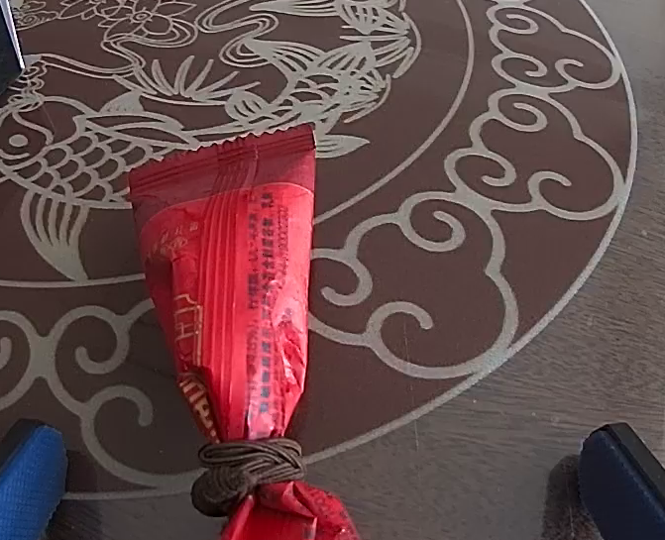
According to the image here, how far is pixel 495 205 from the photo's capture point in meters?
0.170

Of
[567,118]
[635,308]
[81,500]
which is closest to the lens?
[81,500]

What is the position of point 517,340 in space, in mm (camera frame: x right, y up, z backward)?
(46, -17, -145)

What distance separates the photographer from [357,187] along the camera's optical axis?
0.171 meters

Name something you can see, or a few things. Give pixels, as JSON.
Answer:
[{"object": "brown cord", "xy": [250, 470]}, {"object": "red snack packet", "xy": [270, 425]}]

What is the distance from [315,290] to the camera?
0.494ft

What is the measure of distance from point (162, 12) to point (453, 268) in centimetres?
15.8

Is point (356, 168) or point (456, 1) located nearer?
point (356, 168)

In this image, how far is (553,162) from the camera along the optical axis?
0.180 m

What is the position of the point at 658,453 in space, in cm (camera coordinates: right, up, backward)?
(7.8, -4.4, -12.6)

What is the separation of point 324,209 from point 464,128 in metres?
0.058

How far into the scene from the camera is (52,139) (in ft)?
0.582

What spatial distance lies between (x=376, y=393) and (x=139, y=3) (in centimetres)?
18.8

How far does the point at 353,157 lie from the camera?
17.8cm

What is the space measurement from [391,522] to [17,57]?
18.9 cm

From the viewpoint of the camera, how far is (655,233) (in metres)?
0.164

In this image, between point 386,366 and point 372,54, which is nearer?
point 386,366

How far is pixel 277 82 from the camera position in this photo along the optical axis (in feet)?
0.652
